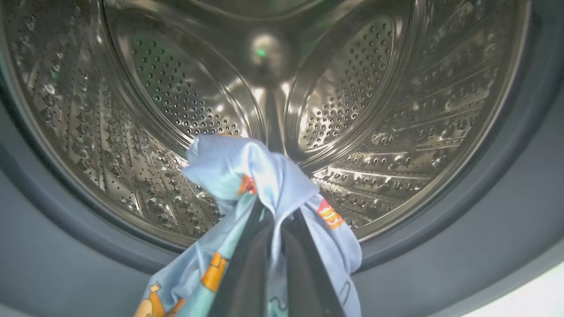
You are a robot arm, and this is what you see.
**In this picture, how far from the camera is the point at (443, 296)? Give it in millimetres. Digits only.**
146

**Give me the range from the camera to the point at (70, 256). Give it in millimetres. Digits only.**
134

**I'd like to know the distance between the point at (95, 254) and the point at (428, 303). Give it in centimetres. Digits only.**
24.1

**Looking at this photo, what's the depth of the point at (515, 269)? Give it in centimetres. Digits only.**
11.8

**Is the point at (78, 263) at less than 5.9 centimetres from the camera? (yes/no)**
No.

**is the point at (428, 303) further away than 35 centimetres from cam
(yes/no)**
No.

